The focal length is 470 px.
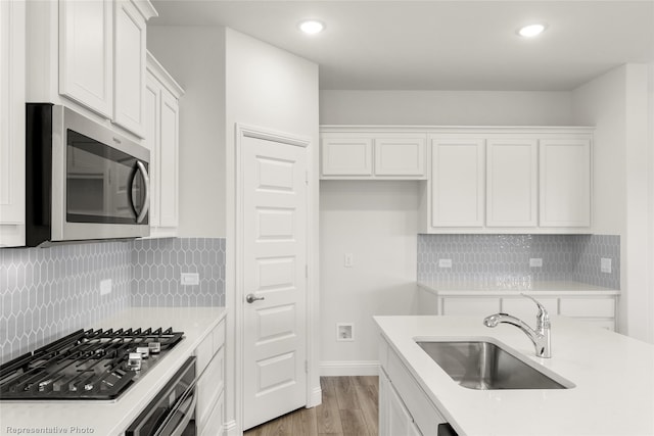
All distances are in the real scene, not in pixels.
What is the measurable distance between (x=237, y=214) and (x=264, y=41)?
126 cm

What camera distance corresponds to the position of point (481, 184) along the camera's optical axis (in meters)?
4.21

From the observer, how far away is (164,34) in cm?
312

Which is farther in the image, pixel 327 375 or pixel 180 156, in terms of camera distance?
pixel 327 375

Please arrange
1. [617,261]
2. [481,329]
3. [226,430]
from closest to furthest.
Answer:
[481,329]
[226,430]
[617,261]

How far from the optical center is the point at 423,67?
3.95 metres

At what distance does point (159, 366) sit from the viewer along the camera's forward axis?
1752mm

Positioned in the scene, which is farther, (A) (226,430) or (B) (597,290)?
(B) (597,290)

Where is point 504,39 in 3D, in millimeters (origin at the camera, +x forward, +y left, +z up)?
(3352, -1256, 1267)

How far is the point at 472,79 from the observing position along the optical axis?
423 cm

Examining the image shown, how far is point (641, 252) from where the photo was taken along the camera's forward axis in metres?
3.83

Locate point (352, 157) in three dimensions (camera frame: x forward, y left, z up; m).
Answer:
(4.21, -0.22, 0.54)

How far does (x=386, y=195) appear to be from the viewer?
452cm

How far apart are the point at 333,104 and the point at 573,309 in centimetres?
278

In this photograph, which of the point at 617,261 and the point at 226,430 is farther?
the point at 617,261

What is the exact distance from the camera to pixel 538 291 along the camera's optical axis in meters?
3.93

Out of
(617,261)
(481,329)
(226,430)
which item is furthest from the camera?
(617,261)

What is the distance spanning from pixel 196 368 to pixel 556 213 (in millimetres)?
3425

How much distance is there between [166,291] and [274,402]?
3.73 feet

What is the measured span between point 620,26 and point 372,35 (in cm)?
164

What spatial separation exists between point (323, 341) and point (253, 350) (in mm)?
1340

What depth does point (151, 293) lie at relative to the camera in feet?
10.1

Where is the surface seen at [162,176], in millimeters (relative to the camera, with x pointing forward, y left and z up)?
(2750, 953, 244)
